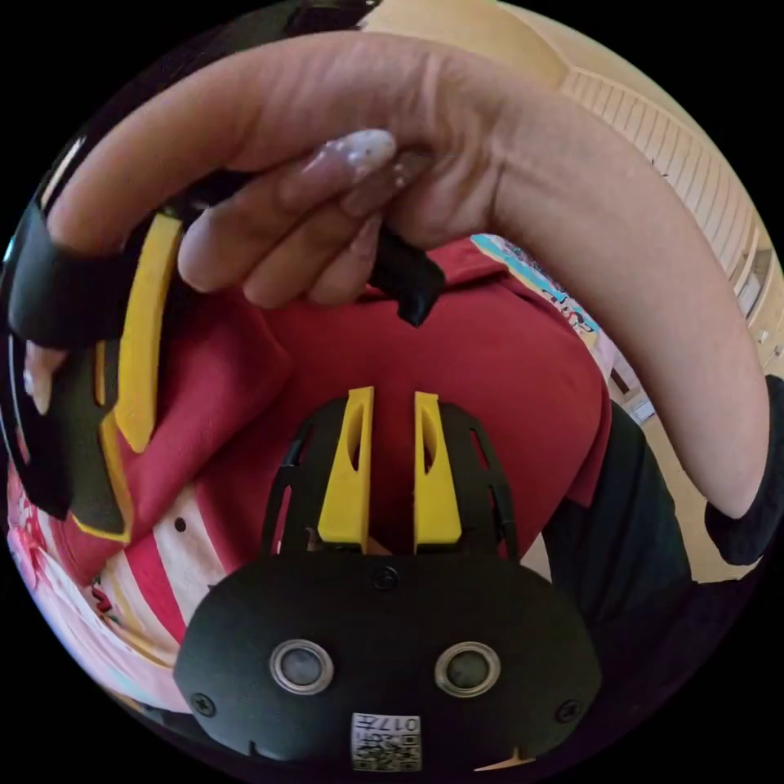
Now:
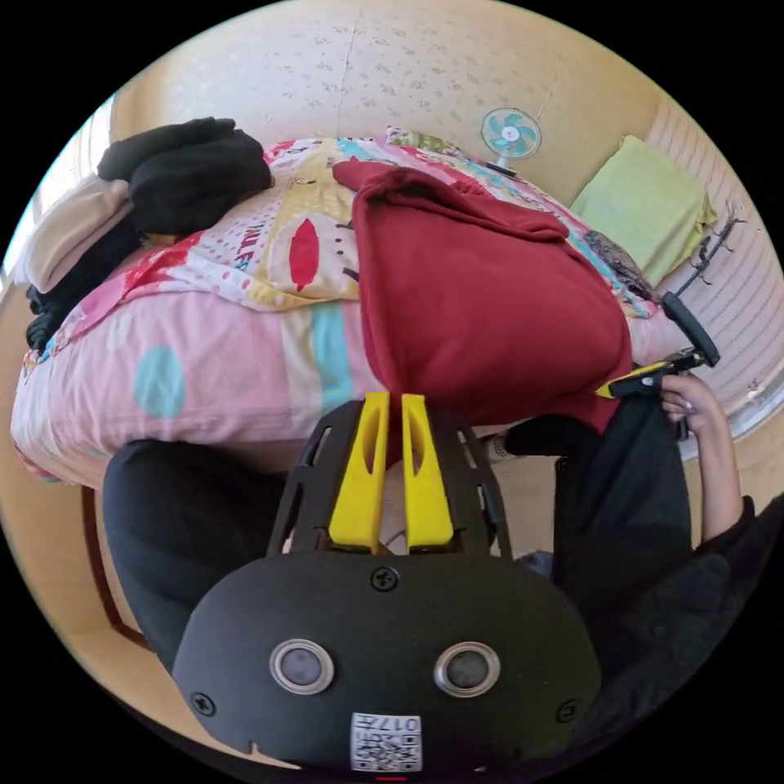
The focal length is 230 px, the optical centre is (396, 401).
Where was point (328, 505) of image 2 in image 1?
on the gripper
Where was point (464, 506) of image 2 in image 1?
on the gripper
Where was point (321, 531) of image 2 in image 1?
on the gripper
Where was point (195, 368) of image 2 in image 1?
out of view
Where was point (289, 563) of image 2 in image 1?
on the gripper
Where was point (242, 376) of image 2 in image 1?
out of view
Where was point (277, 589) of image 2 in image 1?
on the gripper
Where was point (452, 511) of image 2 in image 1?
on the gripper
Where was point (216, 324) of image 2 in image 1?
out of view
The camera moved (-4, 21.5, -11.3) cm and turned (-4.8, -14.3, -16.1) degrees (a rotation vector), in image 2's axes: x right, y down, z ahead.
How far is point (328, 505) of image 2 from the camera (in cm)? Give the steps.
Match in image 1: it moves with the camera, so can't triangulate
Estimated depth ≈ 6.9 cm
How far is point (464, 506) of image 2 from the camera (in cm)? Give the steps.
Match in image 1: it moves with the camera, so can't triangulate
Estimated depth ≈ 7.0 cm
